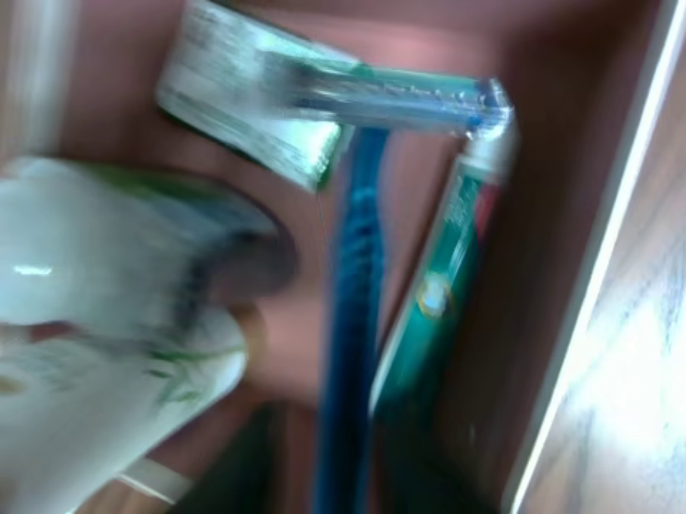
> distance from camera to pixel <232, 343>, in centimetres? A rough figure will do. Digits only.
20
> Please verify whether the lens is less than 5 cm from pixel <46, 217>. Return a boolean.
False
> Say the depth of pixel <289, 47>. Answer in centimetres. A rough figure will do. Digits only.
19
